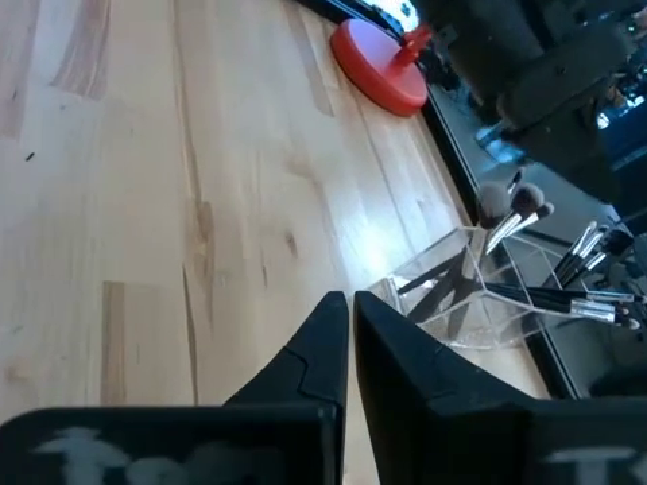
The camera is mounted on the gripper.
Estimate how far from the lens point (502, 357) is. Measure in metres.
0.413 metres
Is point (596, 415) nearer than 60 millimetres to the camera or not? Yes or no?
yes
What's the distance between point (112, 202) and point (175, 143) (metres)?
0.072 metres
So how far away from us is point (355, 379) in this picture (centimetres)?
29.1 centimetres
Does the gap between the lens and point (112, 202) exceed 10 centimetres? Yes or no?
yes
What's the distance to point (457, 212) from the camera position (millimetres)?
515 millimetres
